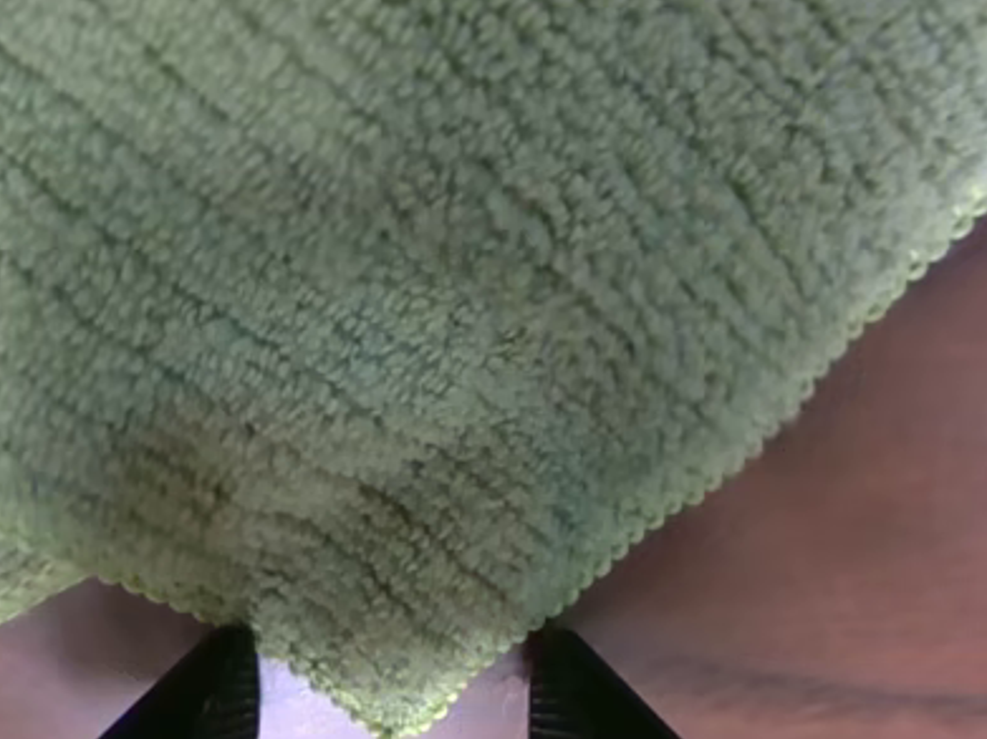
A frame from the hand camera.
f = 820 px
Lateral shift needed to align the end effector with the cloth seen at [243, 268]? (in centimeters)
Left: 1.3 cm
